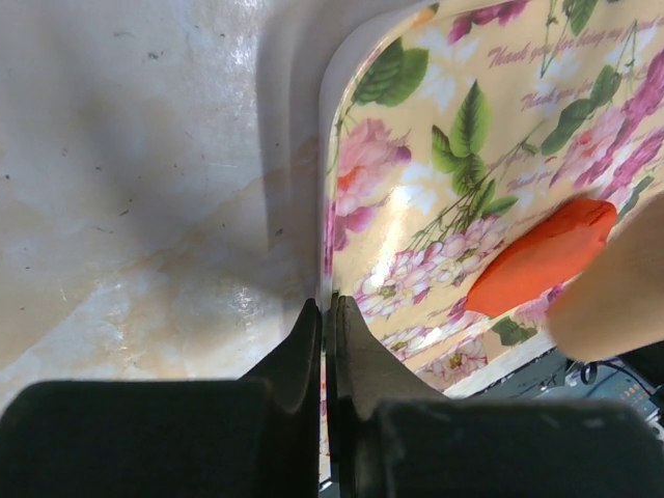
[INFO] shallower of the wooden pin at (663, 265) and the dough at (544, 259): the wooden pin
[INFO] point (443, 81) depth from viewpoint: 0.11 metres
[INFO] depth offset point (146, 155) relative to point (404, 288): -0.09 metres
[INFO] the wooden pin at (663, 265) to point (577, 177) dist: 0.05 metres
